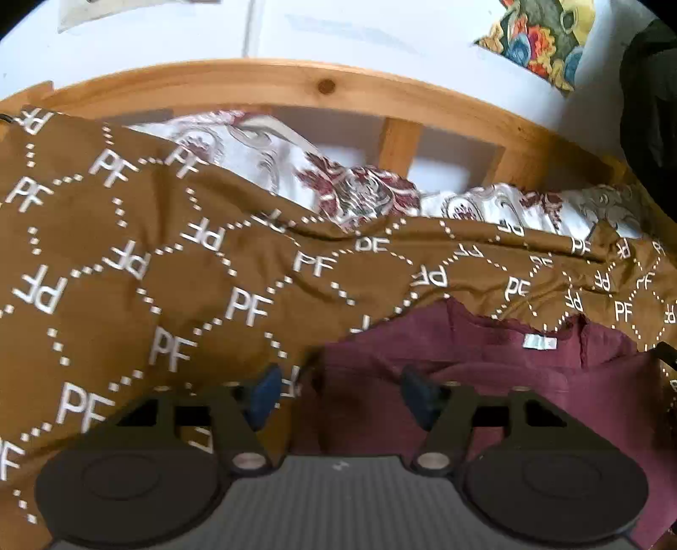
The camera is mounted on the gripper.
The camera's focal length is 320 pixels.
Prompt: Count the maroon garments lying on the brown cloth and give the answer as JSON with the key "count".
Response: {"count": 1}

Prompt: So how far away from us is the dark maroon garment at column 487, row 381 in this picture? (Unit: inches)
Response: 9.0 in

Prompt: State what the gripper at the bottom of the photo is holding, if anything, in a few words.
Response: Nothing; its jaws are empty

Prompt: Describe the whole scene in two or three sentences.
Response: A maroon garment lies on a brown cloth printed with white letters and dotted lines, apparently spread over a bed. Behind it are a white fabric with a dark red paisley pattern and a curved wooden rail against a pale wall. The black jaws of a gripper reach in from the bottom, and something black hangs at the upper right.

